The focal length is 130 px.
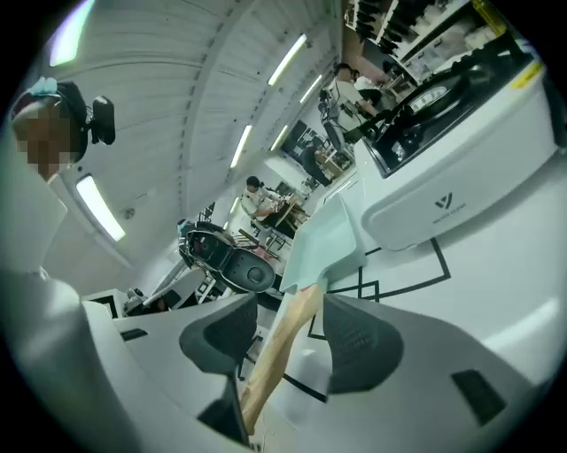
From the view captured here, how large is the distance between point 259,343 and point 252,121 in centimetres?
513.2

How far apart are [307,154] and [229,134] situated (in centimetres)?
215.3

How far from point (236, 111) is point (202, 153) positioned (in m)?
1.264

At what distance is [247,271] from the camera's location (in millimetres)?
1234

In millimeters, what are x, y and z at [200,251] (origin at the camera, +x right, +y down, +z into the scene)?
(-840, 224, 1183)

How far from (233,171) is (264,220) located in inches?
129.07

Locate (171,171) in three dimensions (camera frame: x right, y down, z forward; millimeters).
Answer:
(-2261, -1142, 2053)

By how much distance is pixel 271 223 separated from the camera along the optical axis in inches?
92.50

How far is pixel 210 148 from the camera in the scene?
104.87 inches

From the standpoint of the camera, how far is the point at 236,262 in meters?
1.247

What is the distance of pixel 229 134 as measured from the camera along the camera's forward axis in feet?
9.400

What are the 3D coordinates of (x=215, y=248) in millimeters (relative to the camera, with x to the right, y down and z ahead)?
(-687, 188, 1218)

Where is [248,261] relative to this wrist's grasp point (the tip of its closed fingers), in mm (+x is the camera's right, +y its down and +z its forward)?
(-357, 261, 1146)

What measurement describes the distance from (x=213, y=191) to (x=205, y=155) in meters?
1.729

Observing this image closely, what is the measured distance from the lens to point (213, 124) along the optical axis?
7.143ft

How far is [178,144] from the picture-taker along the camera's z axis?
1779 mm

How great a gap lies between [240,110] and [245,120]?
52.2cm

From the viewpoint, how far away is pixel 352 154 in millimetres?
3221

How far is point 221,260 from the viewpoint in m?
1.214
